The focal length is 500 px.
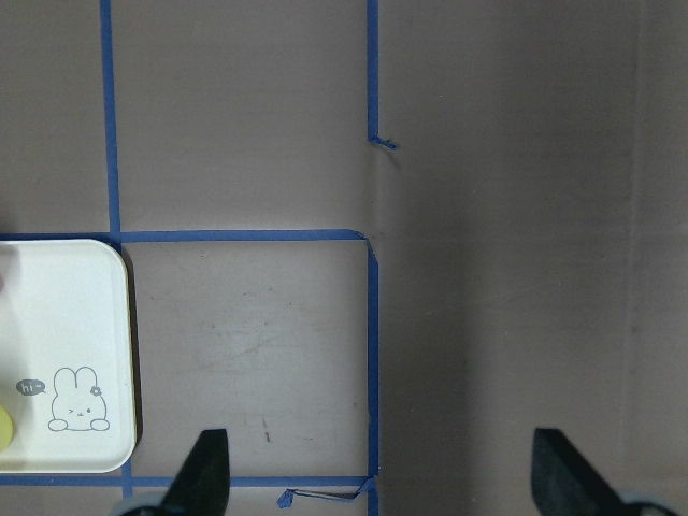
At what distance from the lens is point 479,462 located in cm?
48.2

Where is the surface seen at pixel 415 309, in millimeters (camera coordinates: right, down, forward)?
(63, 48, 467)

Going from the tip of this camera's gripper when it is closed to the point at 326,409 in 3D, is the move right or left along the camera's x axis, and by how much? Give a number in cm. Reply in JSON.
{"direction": "left", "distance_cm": 3.3}

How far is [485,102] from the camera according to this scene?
1.472 feet

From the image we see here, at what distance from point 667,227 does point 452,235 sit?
0.200 meters

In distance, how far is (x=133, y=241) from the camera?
46.3 centimetres

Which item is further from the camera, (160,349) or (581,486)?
(160,349)

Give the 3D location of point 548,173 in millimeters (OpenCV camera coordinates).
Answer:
(183, -77, 455)

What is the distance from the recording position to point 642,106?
44.9cm

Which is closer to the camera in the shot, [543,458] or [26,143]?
[543,458]

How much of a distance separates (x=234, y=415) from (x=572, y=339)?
1.081ft

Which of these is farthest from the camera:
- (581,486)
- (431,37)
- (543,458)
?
(431,37)

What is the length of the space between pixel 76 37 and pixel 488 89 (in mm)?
374

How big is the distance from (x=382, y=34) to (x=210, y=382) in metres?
0.358

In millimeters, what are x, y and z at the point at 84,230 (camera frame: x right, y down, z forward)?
(-246, -25, 462)

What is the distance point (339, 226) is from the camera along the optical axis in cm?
46.0

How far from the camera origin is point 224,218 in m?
0.460

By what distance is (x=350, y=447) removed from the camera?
0.480m

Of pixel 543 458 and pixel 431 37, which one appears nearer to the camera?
pixel 543 458

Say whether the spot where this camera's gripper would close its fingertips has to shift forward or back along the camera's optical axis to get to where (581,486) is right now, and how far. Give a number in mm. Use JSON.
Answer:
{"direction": "back", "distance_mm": 44}

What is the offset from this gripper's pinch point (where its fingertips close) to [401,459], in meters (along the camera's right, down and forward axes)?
(0.039, 0.137, 0.321)

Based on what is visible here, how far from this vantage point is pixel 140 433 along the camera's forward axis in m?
0.481

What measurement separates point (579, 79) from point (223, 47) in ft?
1.057

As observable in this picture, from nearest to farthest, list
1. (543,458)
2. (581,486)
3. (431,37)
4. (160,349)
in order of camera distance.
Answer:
(581,486)
(543,458)
(431,37)
(160,349)

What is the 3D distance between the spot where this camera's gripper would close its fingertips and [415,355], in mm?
317

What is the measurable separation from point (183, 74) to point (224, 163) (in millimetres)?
87

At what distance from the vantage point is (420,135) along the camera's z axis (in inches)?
17.78
